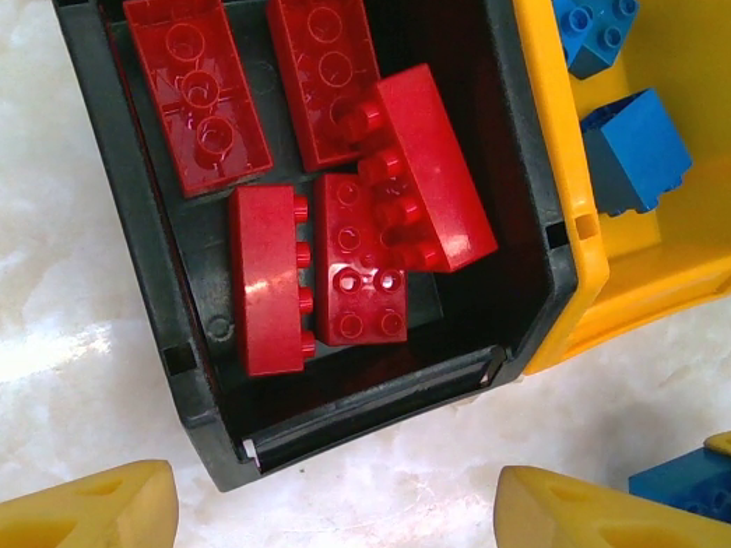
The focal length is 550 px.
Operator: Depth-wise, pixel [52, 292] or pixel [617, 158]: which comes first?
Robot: pixel [52, 292]
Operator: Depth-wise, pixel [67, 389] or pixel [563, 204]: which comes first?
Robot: pixel [563, 204]
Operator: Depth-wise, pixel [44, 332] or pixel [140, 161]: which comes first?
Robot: pixel [140, 161]
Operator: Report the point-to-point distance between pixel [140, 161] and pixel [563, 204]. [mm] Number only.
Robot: 118
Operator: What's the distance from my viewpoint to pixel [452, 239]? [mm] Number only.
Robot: 178
